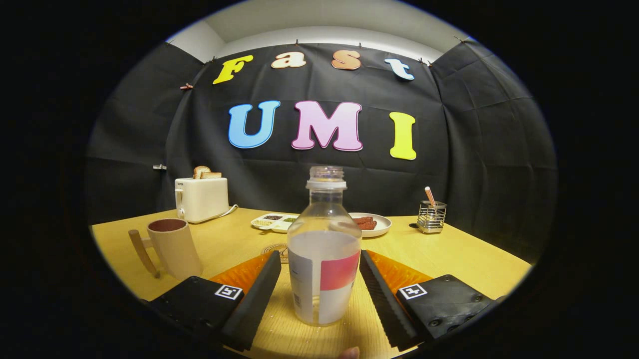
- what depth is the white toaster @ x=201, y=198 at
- 17.0 in
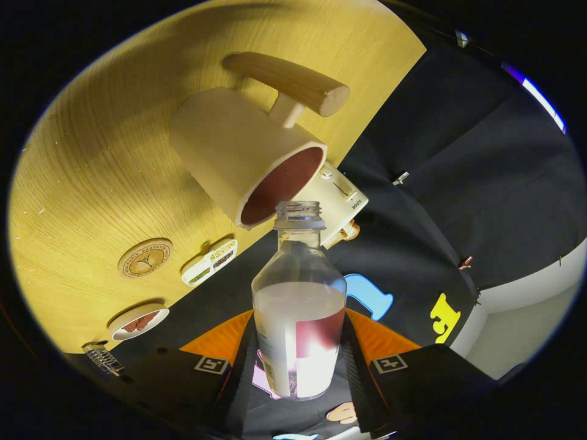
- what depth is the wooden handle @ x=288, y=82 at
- 2.8 in
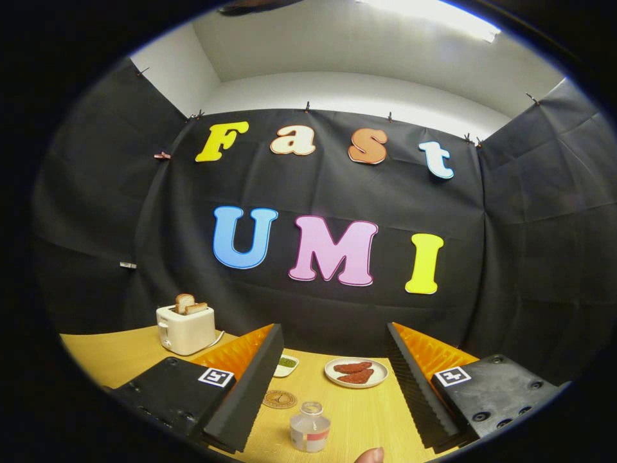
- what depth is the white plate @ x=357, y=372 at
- 19.3 in
